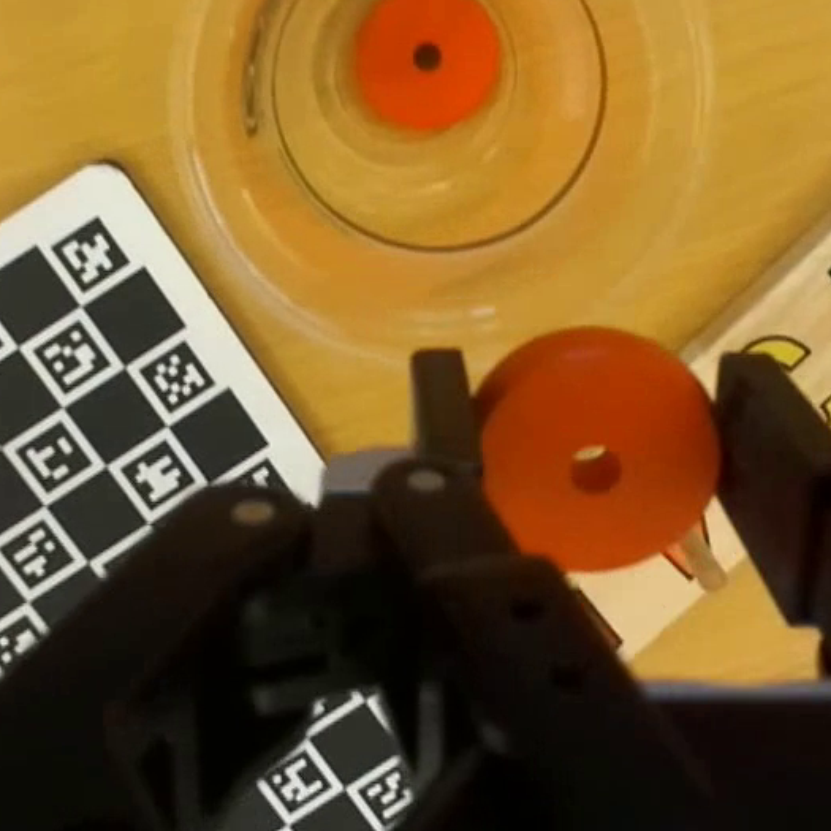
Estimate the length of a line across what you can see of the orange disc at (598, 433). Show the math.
Real size ≈ 3.6 cm
Edges: (597, 574), (600, 328)
Size in pixels = sqrt((600 - 597)^2 + (574 - 328)^2) = 246 px
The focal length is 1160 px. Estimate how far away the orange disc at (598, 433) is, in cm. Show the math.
Depth = focal length * real size / size in pixels = 1160 * 3.6 / 246 = 17.0 cm
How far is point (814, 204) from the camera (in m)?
0.318
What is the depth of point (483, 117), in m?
0.309
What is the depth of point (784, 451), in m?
0.141
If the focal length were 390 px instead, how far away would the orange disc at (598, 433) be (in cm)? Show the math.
Depth = focal length * real size / size in pixels = 390 * 3.6 / 246 = 5.7 cm
